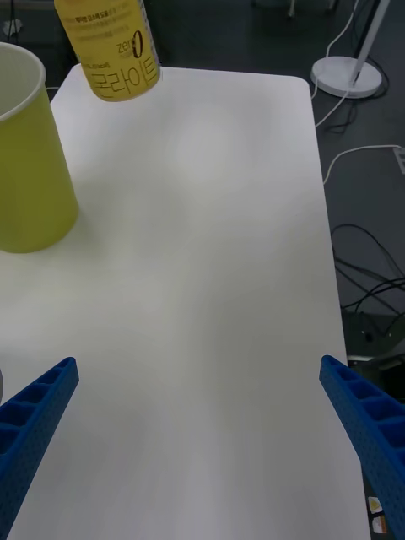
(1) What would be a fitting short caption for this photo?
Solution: Tabletop seen from a robot gripper
(2) How far away does the green bin near (29,169) sit from the point where this was shot?
Solution: 16.4 inches
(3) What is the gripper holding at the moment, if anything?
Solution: Nothing
(4) From where the camera sits, does pixel (337,81) lie nearer than pixel (74,158)?
Solution: no
(5) what is distance of pixel (383,32) to the camera
Solution: 105.7 inches
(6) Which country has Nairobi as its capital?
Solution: Kenya
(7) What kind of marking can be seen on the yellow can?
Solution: It has dark printed lettering, including the word "zero".
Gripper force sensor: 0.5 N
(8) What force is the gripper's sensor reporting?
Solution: The gripper's force sensor reports 0.5 N.
(9) Give the 3D distance separating the green bin near (29,169) and pixel (339,327).
Solution: 18.1 inches
